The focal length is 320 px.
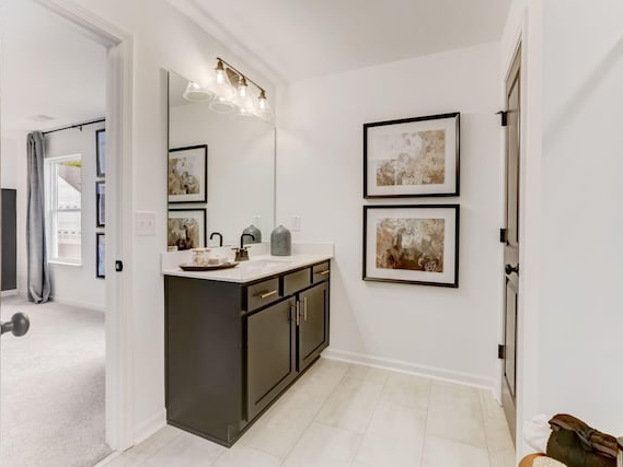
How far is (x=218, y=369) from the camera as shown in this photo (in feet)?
5.57

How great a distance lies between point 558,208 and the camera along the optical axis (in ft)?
3.85

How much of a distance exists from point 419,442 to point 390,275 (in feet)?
3.84

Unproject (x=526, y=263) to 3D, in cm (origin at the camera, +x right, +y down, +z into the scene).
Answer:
(92, 13, 141)

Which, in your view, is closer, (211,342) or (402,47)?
(211,342)

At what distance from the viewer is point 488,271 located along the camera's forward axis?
235 centimetres

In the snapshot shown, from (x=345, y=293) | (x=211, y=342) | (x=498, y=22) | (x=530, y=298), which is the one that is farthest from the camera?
(x=345, y=293)

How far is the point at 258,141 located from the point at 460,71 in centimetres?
166

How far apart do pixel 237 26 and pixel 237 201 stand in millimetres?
1211

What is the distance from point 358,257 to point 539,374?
63.7 inches

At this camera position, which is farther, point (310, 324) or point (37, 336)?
point (37, 336)

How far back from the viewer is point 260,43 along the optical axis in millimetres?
2333

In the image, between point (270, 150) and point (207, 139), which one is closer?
point (207, 139)

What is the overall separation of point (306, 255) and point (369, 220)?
2.04 feet

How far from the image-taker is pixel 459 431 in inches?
73.1

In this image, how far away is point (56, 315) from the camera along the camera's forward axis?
3.92 m

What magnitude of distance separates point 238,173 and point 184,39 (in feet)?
3.18

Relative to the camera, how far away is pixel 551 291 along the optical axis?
118 centimetres

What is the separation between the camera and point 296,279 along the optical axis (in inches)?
87.0

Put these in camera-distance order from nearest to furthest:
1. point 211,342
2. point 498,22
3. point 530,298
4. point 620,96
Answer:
point 620,96 → point 530,298 → point 211,342 → point 498,22

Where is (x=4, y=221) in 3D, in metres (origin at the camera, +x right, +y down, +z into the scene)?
(-4.32, -0.17, 4.44)

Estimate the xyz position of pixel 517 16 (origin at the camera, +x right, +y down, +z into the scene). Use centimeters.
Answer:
(108, -114, 171)

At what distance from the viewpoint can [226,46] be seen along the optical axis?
2.32 meters
